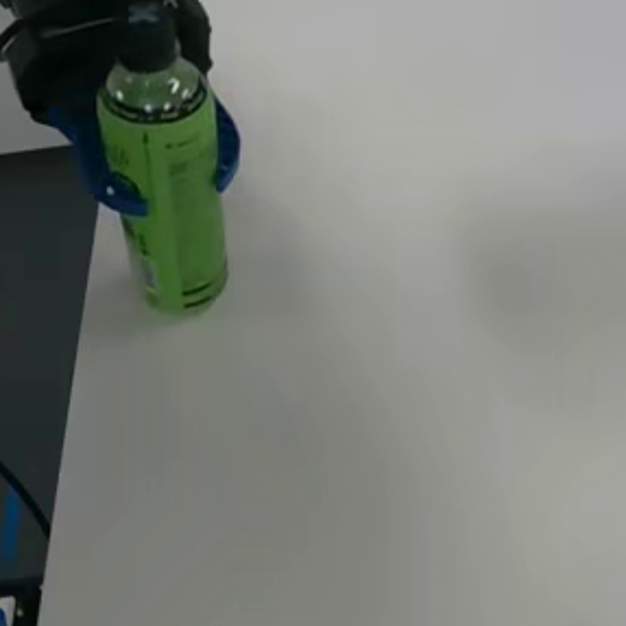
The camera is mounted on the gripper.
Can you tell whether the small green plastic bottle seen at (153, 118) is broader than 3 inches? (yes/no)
No

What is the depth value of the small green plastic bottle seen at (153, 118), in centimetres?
Approx. 41.0 centimetres

